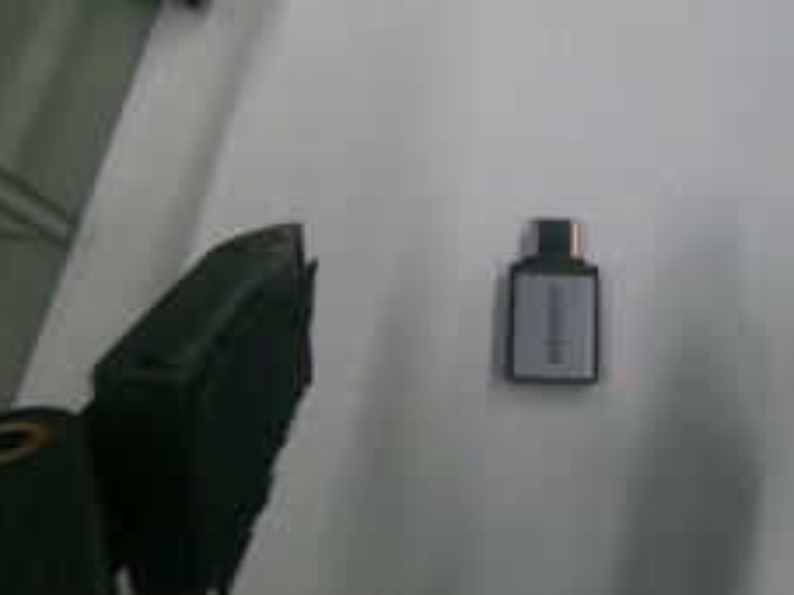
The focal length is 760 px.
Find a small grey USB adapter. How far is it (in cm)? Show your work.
Location: (554, 281)
Edges: (552, 222), (552, 379)
Size in the image = 379 − 222 = 157 px
Actual size ≈ 2.6 cm
Depth = focal length × actual size / size in the image = 760 × 2.6 / 157 = 12.6 cm
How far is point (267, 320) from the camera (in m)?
0.078
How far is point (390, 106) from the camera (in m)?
0.138
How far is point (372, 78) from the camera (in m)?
0.140
